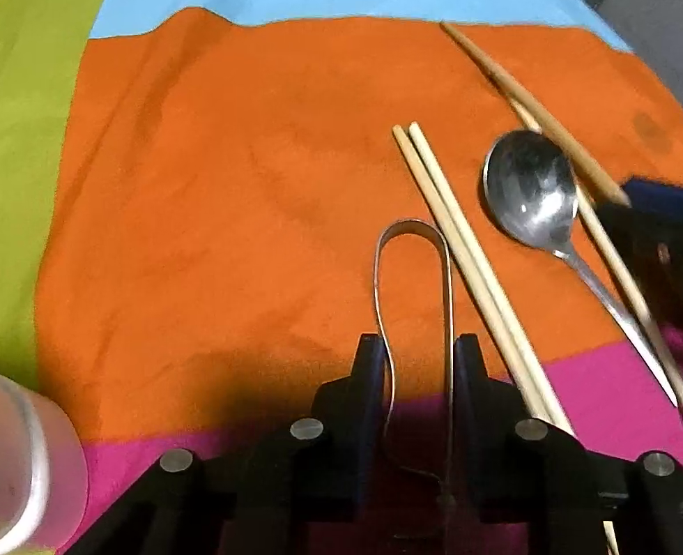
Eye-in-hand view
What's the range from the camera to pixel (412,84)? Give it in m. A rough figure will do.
0.18
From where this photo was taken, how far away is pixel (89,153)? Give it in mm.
150
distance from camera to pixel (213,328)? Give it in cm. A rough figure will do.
12
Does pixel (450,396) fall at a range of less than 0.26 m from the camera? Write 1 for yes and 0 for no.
1
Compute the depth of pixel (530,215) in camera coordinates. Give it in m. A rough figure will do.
0.14
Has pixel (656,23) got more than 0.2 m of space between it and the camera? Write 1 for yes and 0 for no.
1
